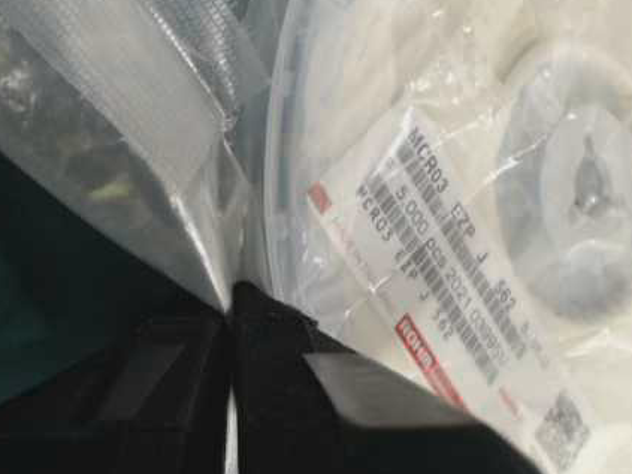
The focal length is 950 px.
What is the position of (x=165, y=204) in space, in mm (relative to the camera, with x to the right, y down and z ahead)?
(-24, -5, 150)

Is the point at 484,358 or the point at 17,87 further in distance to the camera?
the point at 484,358

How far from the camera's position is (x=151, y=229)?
15.1 cm

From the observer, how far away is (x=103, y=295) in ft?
0.48

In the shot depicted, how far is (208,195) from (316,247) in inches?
0.90

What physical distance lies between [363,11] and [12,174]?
0.07 metres

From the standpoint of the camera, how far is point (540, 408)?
196 mm

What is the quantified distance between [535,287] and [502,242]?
0.044ft

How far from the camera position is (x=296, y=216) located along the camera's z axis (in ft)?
0.54

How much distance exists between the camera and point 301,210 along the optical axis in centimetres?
16.4

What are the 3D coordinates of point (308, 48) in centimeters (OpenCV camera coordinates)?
(-0.1, -3.2, 16.2)

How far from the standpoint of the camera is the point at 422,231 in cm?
17.8

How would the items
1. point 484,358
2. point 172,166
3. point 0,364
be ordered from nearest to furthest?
point 0,364 < point 172,166 < point 484,358

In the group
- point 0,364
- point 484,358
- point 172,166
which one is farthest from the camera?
point 484,358

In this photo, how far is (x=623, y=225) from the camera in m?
0.21

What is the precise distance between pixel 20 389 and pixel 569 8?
0.433 ft

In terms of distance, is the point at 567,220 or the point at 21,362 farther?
the point at 567,220

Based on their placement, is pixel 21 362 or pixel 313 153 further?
pixel 313 153

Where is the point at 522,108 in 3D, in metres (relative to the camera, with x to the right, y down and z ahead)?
(0.040, -0.025, 0.190)

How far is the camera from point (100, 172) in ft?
0.47

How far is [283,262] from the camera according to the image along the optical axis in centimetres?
16.2

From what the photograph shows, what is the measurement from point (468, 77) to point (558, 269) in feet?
0.15
